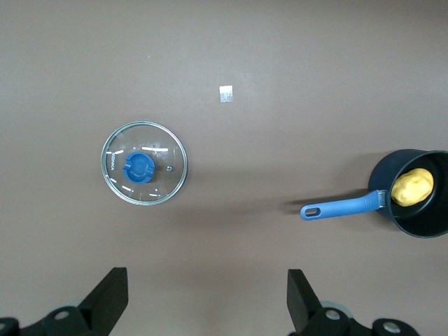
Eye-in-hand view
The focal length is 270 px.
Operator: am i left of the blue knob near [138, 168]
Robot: Nope
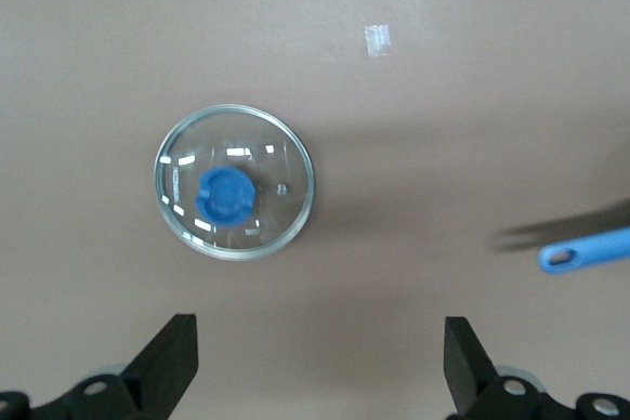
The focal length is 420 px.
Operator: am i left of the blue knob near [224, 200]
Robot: Nope
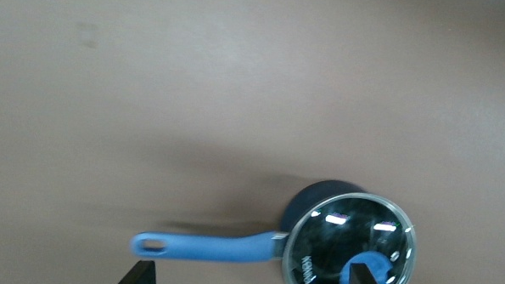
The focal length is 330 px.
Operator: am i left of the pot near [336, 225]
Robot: Yep
